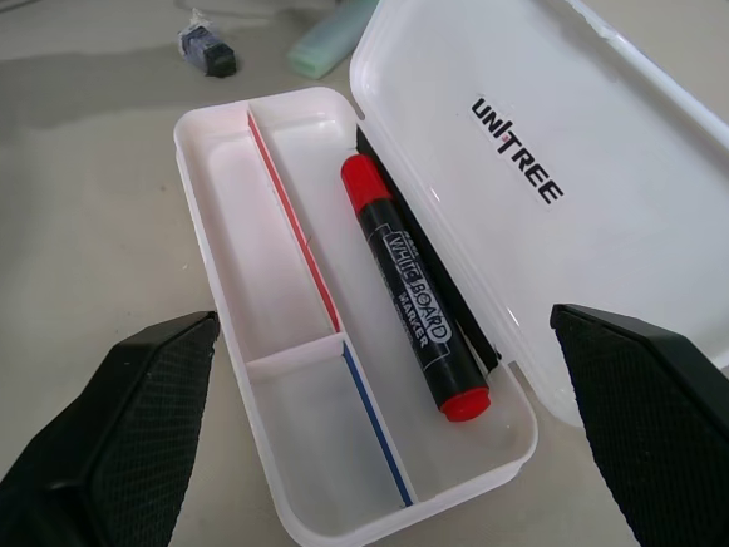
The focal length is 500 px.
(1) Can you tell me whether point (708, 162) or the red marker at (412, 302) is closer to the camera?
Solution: point (708, 162)
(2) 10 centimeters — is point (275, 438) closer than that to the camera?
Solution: no
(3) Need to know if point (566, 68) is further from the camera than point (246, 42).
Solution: no
